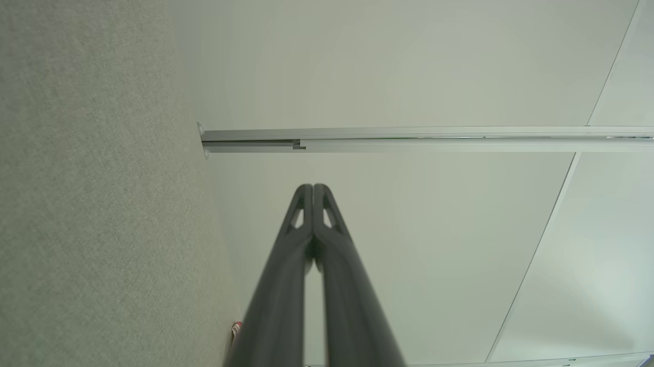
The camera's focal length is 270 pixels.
From the lens, the spot at (x=277, y=159) is about 75.8 centimeters away.
The actual distance between the spot at (x=311, y=87) and the spot at (x=97, y=240) is close to 56.3 centimeters.
The spot at (x=528, y=70) appears at a camera distance of 65.9 centimeters.
In the depth comparison of the spot at (x=507, y=237) and the spot at (x=311, y=87), the closer one is the spot at (x=311, y=87).
Relative to the camera, the spot at (x=97, y=240) sits at a depth of 19.1 centimeters.
Along the camera's viewing axis, the spot at (x=25, y=254) is 14.0 centimeters out.
